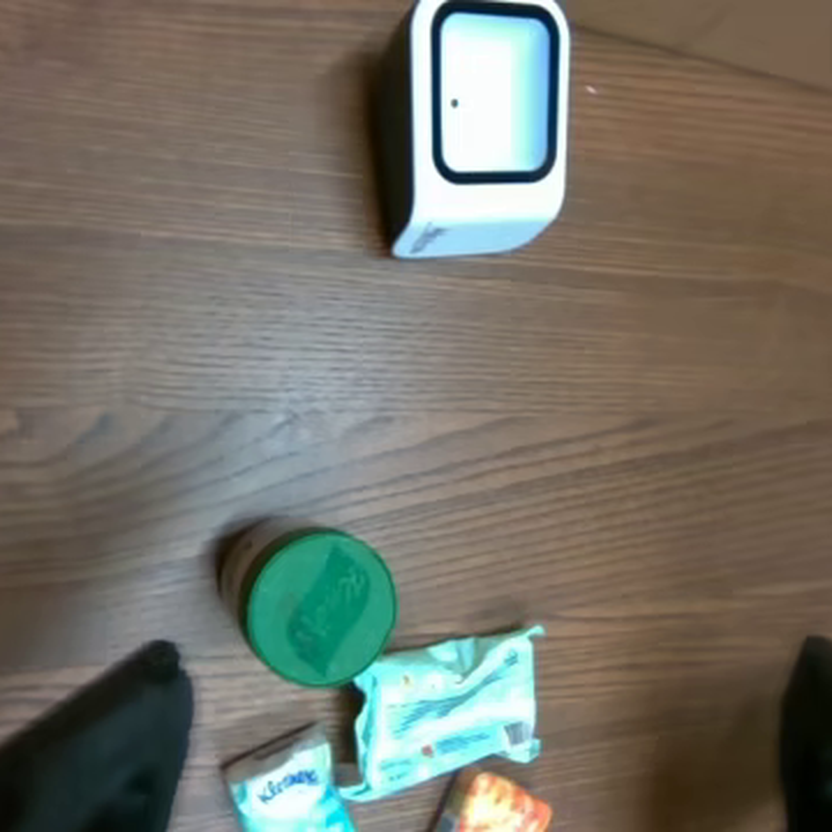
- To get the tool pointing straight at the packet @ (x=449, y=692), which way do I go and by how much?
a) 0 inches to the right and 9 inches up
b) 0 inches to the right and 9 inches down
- b
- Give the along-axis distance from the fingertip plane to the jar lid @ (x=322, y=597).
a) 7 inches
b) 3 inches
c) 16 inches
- a
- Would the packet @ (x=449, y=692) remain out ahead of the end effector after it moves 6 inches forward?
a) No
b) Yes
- b
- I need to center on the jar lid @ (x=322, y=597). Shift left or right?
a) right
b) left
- b
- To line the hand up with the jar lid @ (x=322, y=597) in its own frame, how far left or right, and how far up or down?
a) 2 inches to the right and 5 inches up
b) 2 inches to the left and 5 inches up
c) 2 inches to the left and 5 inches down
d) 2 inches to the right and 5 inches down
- c
